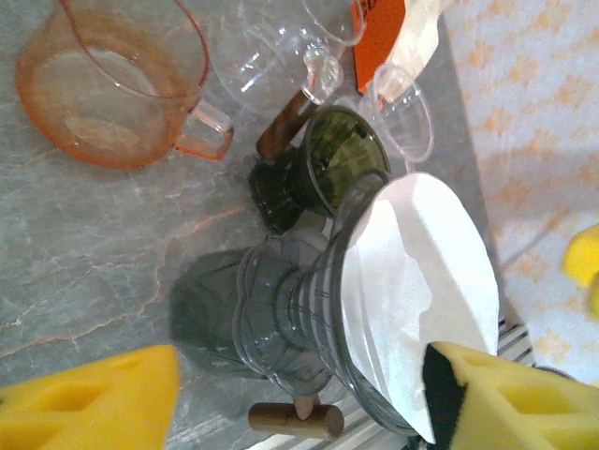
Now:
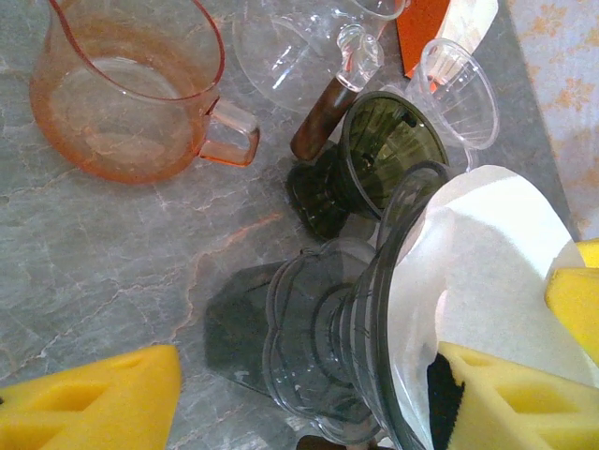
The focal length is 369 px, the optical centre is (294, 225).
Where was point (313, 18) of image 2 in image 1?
[281, 31]
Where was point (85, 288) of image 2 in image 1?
[61, 262]
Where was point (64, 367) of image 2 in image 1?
[38, 334]
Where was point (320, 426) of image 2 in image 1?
[278, 381]
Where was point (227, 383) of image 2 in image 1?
[189, 356]
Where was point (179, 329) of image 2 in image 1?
[147, 305]
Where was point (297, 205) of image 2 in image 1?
[258, 199]
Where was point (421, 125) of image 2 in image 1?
[370, 137]
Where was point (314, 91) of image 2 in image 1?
[278, 97]
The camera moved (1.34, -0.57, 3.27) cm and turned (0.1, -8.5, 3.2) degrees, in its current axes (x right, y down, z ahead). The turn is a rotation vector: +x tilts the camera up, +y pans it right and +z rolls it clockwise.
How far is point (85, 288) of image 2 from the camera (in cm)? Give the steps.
Match in image 1: (61, 262)
Lens distortion: small
Without the rotation = (61, 262) rotated by (-0.1, 8.5, -3.2) degrees = (134, 270)
Disparity in x = 134 - 85 = 49 px
Pixels from centre = 134 - 294 = -160 px
Depth = (focal length * move right - pixels from centre * move ahead) / disparity = (369 * 1.34 - (-160) * 3.27) / 49 = (494.46 - (-523.2)) / 49 = 1017.66 / 49 = 20.8 cm
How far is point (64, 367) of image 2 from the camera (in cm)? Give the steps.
Match in image 1: (38, 334)
Lens distortion: small
Without the rotation = (38, 334) rotated by (-0.1, 8.5, -3.2) degrees = (118, 337)
Disparity in x = 118 - 64 = 54 px
Pixels from centre = 118 - 294 = -176 px
Depth = (focal length * move right - pixels from centre * move ahead) / disparity = (369 * 1.34 - (-176) * 3.27) / 54 = (494.46 - (-575.52)) / 54 = 1069.98 / 54 = 19.8 cm
